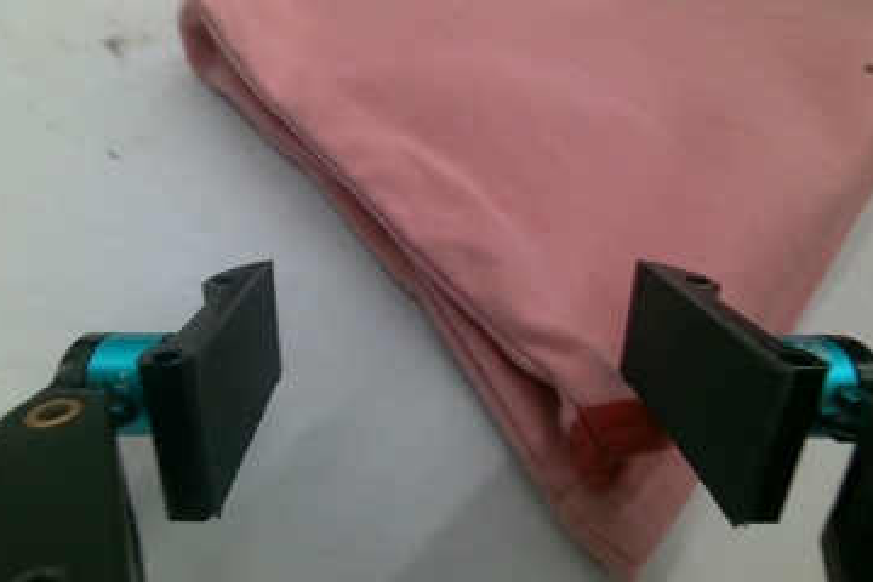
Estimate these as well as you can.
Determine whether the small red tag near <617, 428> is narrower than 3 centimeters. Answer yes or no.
yes
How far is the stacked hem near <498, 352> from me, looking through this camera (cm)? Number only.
10
